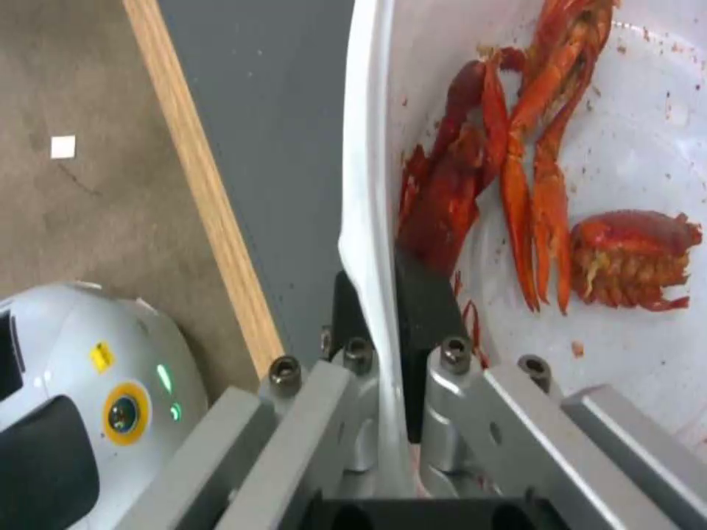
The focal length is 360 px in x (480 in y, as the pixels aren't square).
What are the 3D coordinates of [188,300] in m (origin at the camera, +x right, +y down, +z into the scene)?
(-0.436, 0.078, 0.933)

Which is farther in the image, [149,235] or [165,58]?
[149,235]

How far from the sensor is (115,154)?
3.152 ft

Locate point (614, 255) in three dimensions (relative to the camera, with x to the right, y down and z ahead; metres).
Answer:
(0.112, -0.002, 0.153)

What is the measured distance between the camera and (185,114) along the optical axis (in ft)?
0.567

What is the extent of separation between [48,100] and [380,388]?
1.268m

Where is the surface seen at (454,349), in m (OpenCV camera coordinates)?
(0.028, 0.018, 0.099)

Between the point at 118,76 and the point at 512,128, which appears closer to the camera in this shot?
the point at 512,128

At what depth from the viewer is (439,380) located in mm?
94

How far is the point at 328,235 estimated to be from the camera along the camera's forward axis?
165mm

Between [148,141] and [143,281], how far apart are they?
11.24 inches

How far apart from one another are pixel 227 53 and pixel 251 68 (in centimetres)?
1.4

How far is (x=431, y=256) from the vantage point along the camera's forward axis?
11.9 cm

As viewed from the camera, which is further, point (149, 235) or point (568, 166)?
point (149, 235)

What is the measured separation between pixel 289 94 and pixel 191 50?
5.2 centimetres

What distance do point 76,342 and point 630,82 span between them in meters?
0.828

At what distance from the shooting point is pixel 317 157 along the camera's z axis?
0.169 meters

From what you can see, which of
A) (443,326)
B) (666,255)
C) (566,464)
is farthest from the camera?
(666,255)

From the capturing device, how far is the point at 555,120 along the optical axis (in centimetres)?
16.1

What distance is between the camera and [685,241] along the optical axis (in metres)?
0.155

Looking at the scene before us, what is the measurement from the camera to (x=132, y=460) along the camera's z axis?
0.635 meters

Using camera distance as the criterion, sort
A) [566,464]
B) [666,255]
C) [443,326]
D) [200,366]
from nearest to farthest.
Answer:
[566,464]
[443,326]
[666,255]
[200,366]

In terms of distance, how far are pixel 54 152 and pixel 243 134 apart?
1.112 metres
